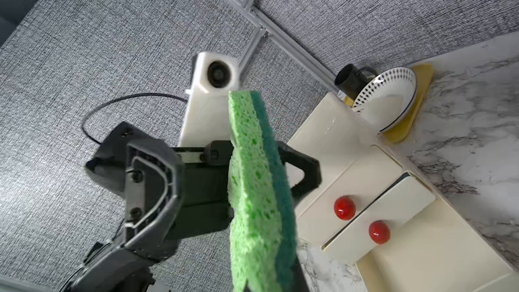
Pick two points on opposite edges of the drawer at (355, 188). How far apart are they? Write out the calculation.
Actual span ≈ 17.3 cm
Edge pixels: (303, 239), (389, 156)
Span in the image = √((389 - 303)² + (239 - 156)²) = 120 px
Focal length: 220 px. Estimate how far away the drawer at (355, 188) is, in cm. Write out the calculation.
Distance from the camera = focal length · actual span / span in the image = 220 · 17.3 / 120 = 31.7 cm
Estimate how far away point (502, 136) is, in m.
0.372
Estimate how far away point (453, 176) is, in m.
0.405
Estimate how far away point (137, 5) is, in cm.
71.7
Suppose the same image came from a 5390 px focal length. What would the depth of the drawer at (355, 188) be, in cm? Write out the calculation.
Distance from the camera = focal length · actual span / span in the image = 5390 · 17.3 / 120 = 777.1 cm
